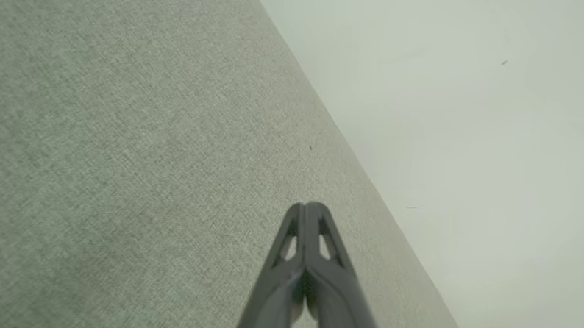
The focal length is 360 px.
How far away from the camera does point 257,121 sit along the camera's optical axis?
0.284 meters

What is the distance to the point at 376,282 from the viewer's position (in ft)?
1.045

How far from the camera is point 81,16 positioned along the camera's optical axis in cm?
18.6

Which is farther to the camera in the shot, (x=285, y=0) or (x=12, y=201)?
(x=285, y=0)

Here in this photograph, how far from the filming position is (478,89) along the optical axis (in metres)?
0.548

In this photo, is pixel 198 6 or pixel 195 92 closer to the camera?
pixel 195 92

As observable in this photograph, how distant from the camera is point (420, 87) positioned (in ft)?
1.846

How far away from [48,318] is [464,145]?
0.603 meters

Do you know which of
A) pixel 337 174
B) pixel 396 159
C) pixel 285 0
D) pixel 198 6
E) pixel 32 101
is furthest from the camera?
pixel 396 159

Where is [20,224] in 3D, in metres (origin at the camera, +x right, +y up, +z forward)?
(-0.095, -0.021, 0.123)

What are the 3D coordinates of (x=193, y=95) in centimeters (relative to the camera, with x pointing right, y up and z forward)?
(-6.3, 4.3, 23.1)

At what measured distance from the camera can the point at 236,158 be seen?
235 millimetres

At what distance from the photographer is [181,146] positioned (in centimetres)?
19.9

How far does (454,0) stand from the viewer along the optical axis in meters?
0.502

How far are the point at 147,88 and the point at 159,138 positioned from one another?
0.032 meters

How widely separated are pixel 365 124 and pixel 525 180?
0.945 feet

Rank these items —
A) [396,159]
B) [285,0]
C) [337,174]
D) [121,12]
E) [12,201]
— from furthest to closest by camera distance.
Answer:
1. [396,159]
2. [285,0]
3. [337,174]
4. [121,12]
5. [12,201]

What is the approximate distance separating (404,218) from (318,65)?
12.74 inches

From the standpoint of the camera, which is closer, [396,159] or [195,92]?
[195,92]

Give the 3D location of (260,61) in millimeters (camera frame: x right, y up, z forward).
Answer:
(-31, 99, 350)

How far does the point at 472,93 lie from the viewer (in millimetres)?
552

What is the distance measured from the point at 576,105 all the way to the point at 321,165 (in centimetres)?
44.8

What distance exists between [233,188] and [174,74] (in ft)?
0.263
